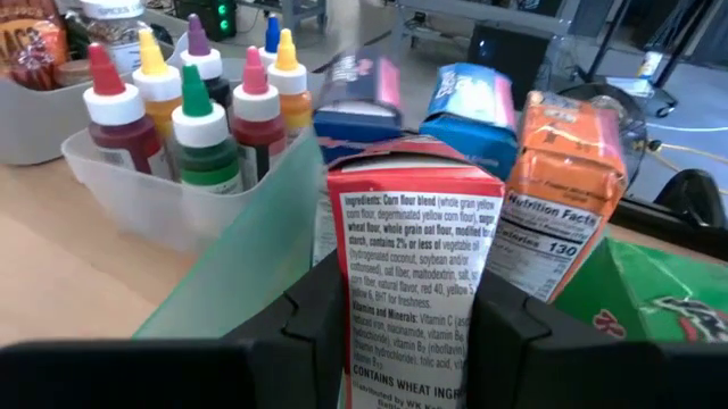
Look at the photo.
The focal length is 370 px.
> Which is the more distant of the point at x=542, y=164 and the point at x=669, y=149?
the point at x=669, y=149
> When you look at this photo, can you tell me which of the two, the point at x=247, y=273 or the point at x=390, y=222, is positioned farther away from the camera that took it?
the point at x=247, y=273
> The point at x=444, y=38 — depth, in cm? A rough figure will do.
285 centimetres
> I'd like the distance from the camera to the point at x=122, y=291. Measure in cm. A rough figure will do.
22 centimetres
